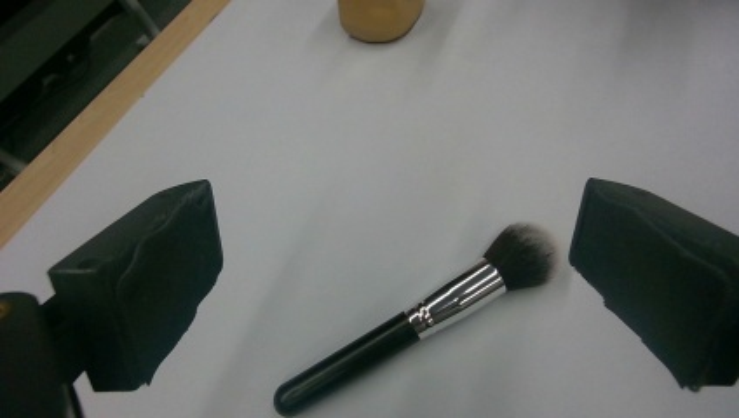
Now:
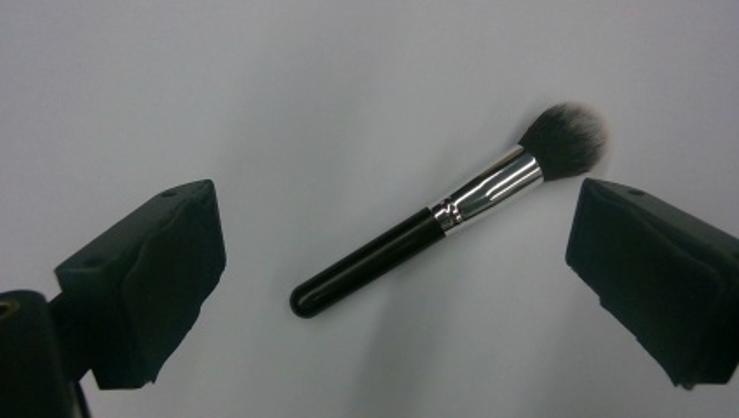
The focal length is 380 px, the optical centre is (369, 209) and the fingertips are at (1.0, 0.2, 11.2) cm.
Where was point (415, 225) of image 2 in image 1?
[390, 328]
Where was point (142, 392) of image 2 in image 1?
out of view
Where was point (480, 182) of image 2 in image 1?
[449, 288]
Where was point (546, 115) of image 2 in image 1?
[502, 233]
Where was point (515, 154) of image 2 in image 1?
[479, 264]
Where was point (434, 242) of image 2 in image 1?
[408, 346]
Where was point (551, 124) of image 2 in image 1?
[506, 238]
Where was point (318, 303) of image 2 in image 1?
[298, 400]
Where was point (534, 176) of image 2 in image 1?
[496, 285]
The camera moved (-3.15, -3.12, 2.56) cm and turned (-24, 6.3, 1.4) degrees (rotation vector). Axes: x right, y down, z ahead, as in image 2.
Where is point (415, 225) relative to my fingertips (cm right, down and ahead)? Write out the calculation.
In image 1: (390, 328)
Lens distortion: small
With the camera's turn undone = (390, 328) rotated by (24, -6.3, -1.4) degrees = (348, 165)
Parallax in x = 348 − 415 = -67 px
Pixels from centre = 348 − 369 = -21 px
Depth = (focal length × move right − pixels from centre × move ahead) ÷ parallax = (380 × (-3.15) − (-21) × 2.56) ÷ (-67) = (-1197 − (-53.76)) ÷ (-67) = -1143.24 ÷ (-67) = 17.1 cm
Right of the camera = (x − centre x) × depth ÷ focal length = (415 − 369) × 17.1 ÷ 380 = 2.1 cm
Down from the camera = (y − centre y) × depth ÷ focal length = (225 − 209) × 17.1 ÷ 380 = 0.7 cm
Offset = (right, down, depth) − fingertips = (2.1, 0.7, 17.1) − (1.0, 0.2, 11.2) = (1.1, 0.5, 5.9) cm
Between the fingers? no
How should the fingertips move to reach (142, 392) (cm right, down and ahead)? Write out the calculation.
In image 1: out of view, so can't triangulate
Depth by eye ≈ 19.6 cm
Right of the camera ≈ -11.9 cm
Down from the camera ≈ 9.6 cm
Offset = (right, down, depth) − fingertips = (-11.9, 9.6, 19.6) − (1.0, 0.2, 11.2) = (-12.9, 9.4, 8.4) cm
Between the fingers? no
